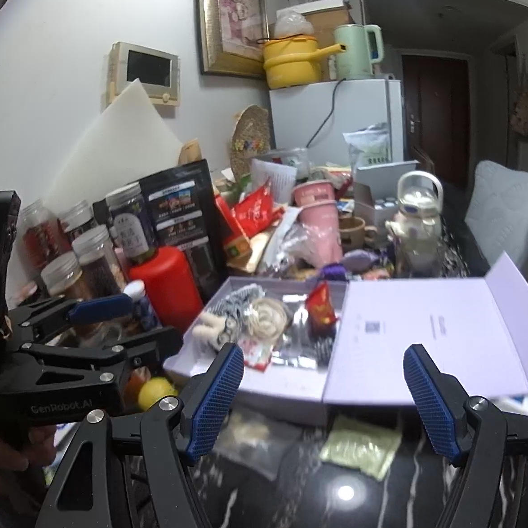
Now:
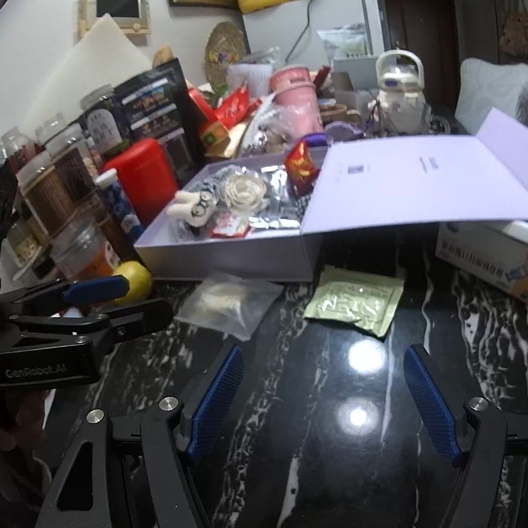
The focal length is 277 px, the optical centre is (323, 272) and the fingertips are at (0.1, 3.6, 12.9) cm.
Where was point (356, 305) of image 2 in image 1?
[361, 452]
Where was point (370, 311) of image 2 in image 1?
[372, 458]
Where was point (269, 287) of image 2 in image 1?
[289, 430]
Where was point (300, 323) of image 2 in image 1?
[315, 462]
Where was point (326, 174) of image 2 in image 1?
[345, 328]
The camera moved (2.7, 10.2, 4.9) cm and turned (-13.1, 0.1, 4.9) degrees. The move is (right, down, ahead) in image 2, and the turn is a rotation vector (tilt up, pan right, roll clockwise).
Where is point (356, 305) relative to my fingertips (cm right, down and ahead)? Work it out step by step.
Same point in image 1: (361, 452)
Lens distortion: too large to triangulate
Estimated depth ≈ 24.0 cm
Right of the camera = (x − centre x) × depth ÷ focal length = (356 − 323) × 24.0 ÷ 277 = 2.9 cm
Down from the camera = (y − centre y) × depth ÷ focal length = (305 − 272) × 24.0 ÷ 277 = 2.9 cm
Offset = (right, down, depth) − fingertips = (2.9, 2.9, 24.0) − (0.1, 3.6, 12.9) = (2.8, -0.7, 11.1) cm
Between the fingers? no
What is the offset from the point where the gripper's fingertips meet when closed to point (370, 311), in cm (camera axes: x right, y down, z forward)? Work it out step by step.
Same point in image 1: (372, 458)
Lens distortion: too large to triangulate
Estimated depth ≈ 23.4 cm
Right of the camera ≈ 4.1 cm
Down from the camera ≈ 3.4 cm
Offset = (right, down, depth) − fingertips = (4.1, 3.4, 23.4) − (0.1, 3.6, 12.9) = (4.0, -0.2, 10.5) cm
Between the fingers? no
